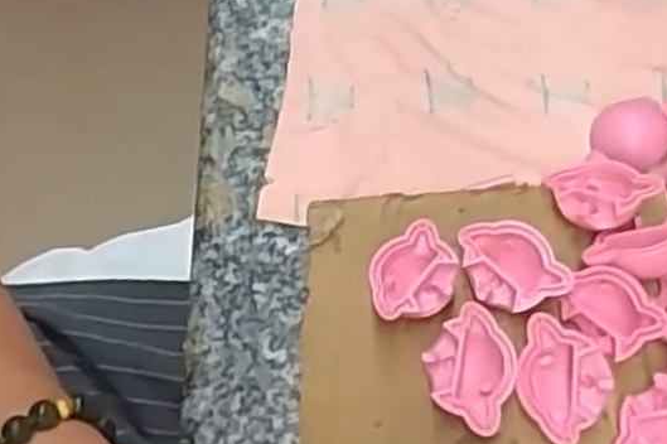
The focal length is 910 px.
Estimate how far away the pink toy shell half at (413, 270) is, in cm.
30.1
